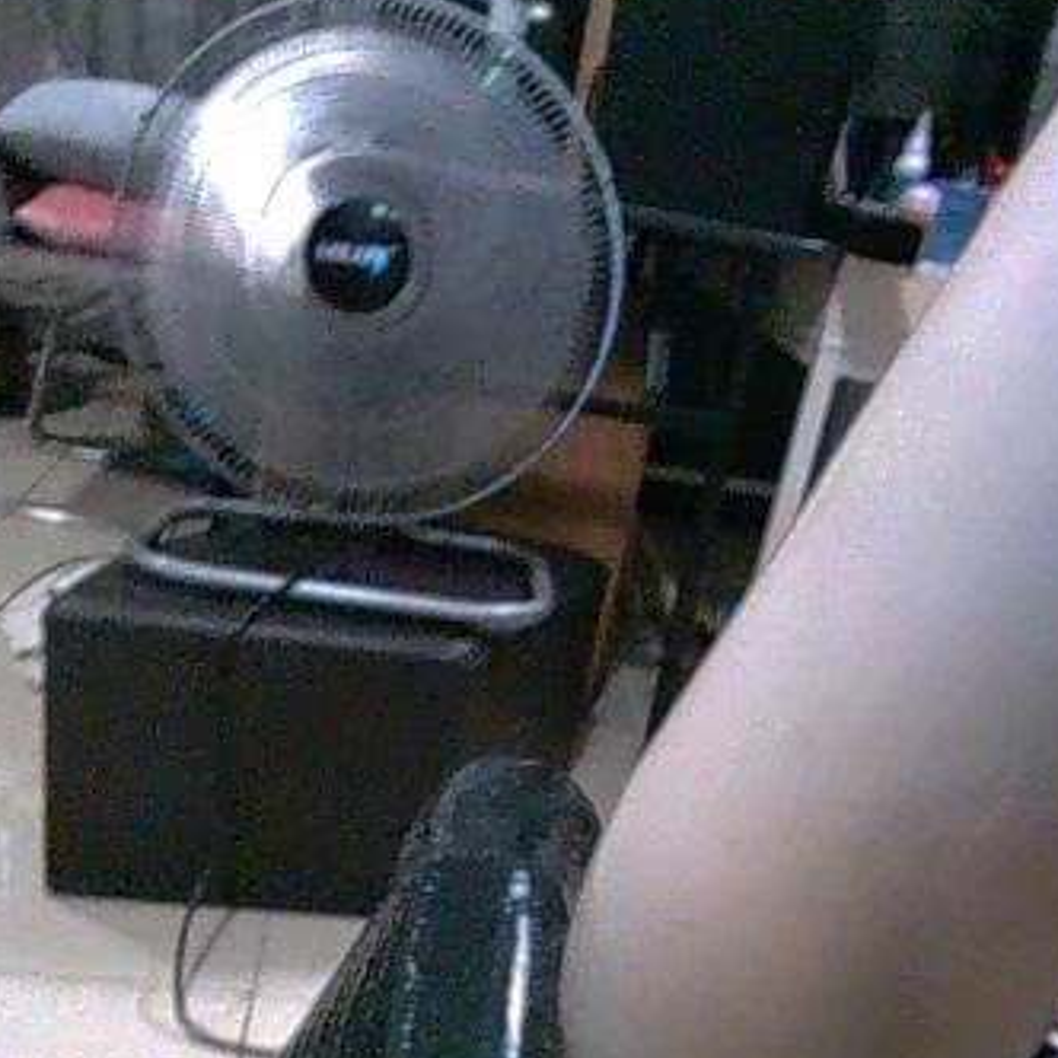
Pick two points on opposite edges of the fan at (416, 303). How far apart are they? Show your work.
True size ≈ 38.7 cm
Endpoints: (141, 267), (611, 330)
Apparent size = √((611 − 141)² + (330 − 267)²) = 474 px
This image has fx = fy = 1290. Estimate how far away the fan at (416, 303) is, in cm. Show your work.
Depth = focal length × true size / apparent size = 1290 × 38.7 / 474 = 105.3 cm
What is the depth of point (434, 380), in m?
1.071
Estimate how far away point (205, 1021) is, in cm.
103.6
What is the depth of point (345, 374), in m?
1.062
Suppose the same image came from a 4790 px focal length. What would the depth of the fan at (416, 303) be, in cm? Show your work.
Depth = focal length × true size / apparent size = 4790 × 38.7 / 474 = 391.1 cm
